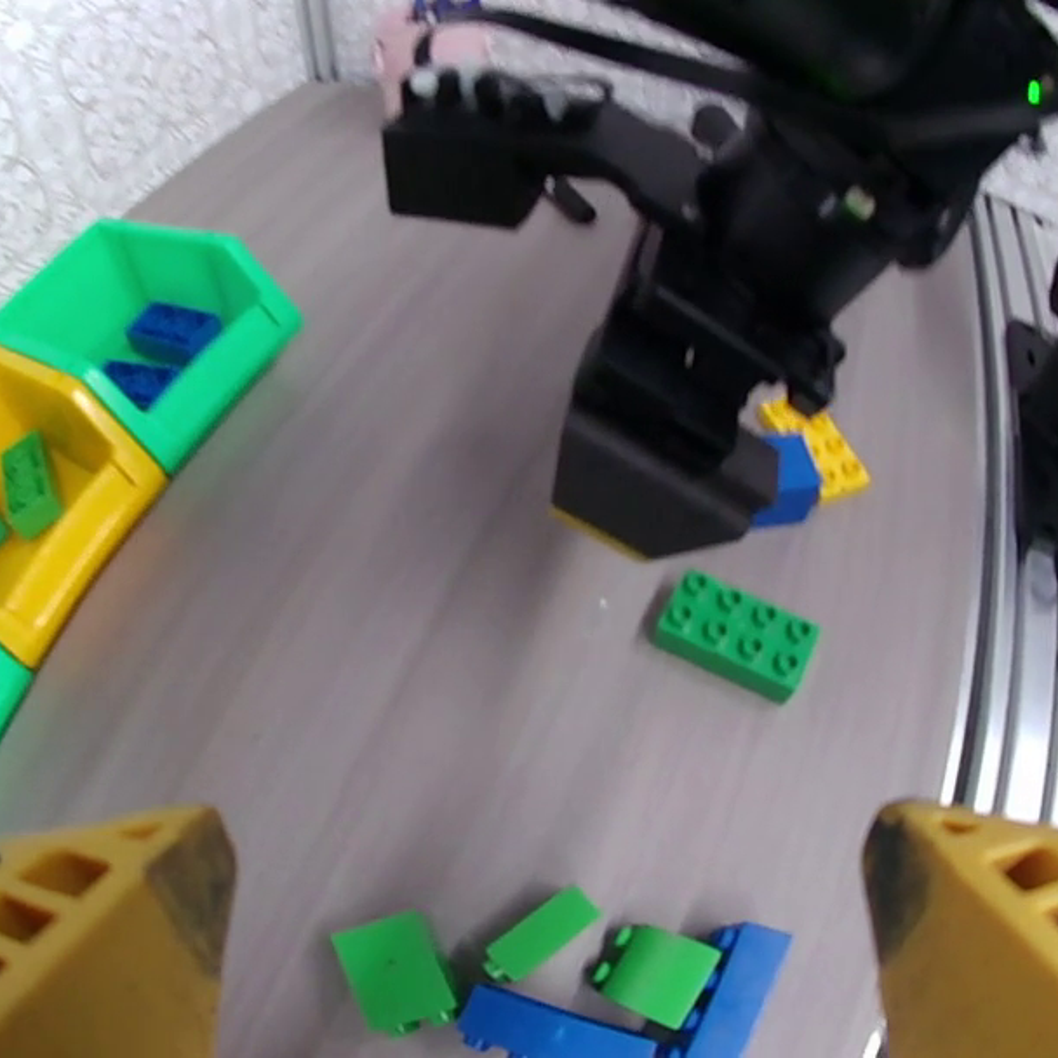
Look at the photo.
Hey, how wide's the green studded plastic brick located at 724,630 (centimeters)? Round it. 3cm
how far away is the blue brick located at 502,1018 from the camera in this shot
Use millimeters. 191mm
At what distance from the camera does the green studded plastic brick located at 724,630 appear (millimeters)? 281mm
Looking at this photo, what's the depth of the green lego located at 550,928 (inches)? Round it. 8in
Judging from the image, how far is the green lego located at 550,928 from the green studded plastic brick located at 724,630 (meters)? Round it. 0.13m
